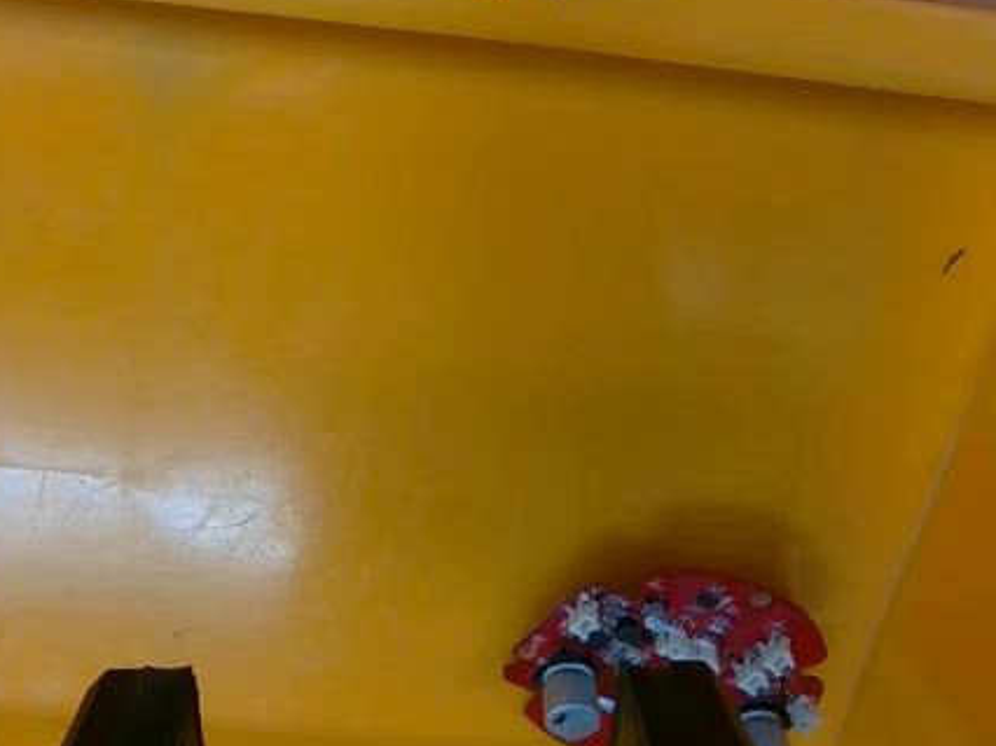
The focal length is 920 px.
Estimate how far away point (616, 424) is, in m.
0.25
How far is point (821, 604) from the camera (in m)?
0.28
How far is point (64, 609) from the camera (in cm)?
27.3
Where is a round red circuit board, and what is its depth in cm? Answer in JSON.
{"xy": [761, 648], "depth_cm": 26.4}
